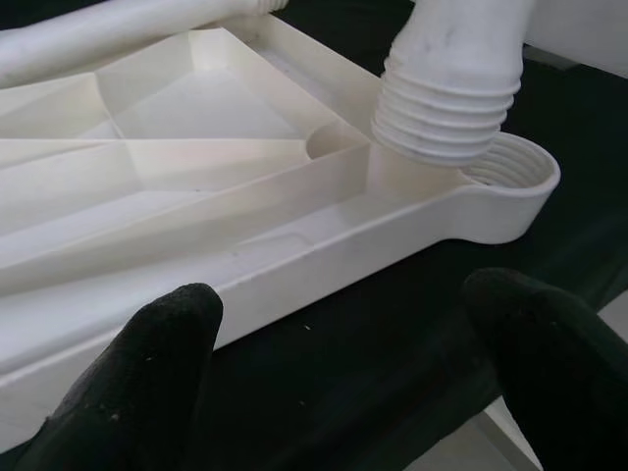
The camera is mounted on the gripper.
Question: Say which is nearer to the lens: the socket @ <510, 167> or the surface at <528, 373>.
Answer: The surface at <528, 373> is closest.

Question: What's the range from the camera to the surface at <178, 341>? Measure in centimetres.
Answer: 7.7 cm.

Question: Which of these two is further from the camera: the surface at <314, 81>, the surface at <115, 373>?
Answer: The surface at <314, 81>, it's more distant.

Question: Can you measure the surface at <380, 358> to the socket @ <510, 167>? Measure in centimetres.
Answer: Roughly 13.6 cm in a straight line.

Question: Along the viewing direction, how far away is the surface at <399, 281>? Measure in centimetres.
Answer: 18.5 cm.

Question: Quick one: depth of the surface at <380, 358>? Measure in centimetres.
Answer: About 16.1 cm.

Question: What's the range from the camera to the surface at <593, 393>? Measure in centimetres.
Answer: It's roughly 6.2 cm from the lens.

Question: How far is the surface at <593, 393> to the surface at <399, 281>? Measure in centimetres.
Answer: roughly 12.3 cm

